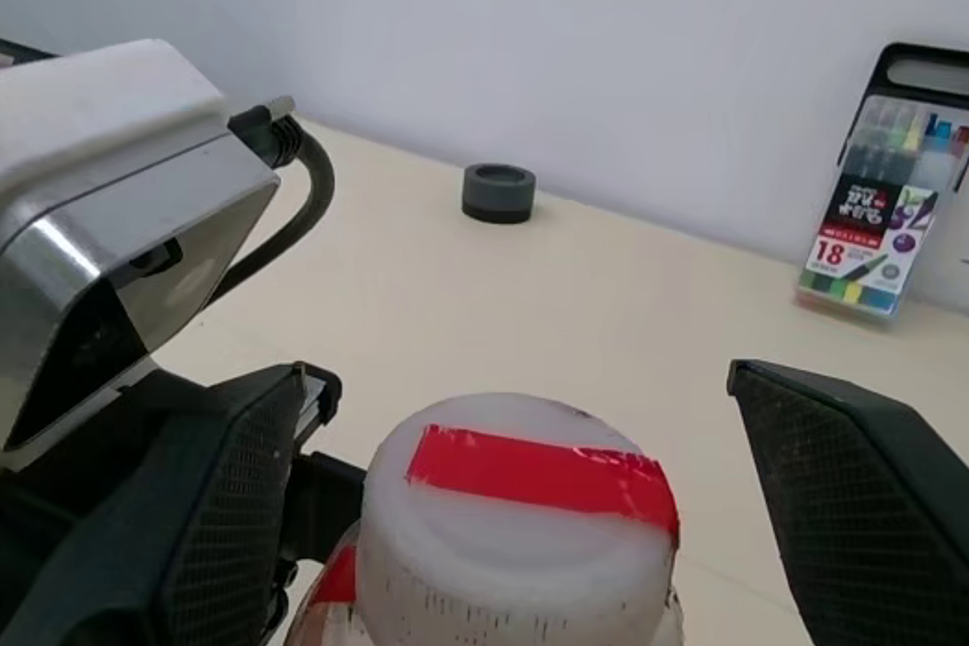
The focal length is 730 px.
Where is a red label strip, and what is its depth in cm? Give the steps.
Pixel: (579, 480)
Edges: (420, 443), (673, 503)
Size in pixels = √((673 − 420)² + (503 − 443)²) = 260 px
Physical size ≈ 3.4 cm
Distance from the camera = focal length × physical size ÷ size in pixels = 730 × 3.4 ÷ 260 = 9.5 cm
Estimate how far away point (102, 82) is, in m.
0.102
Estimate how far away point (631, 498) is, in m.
0.093
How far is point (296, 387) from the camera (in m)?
0.088
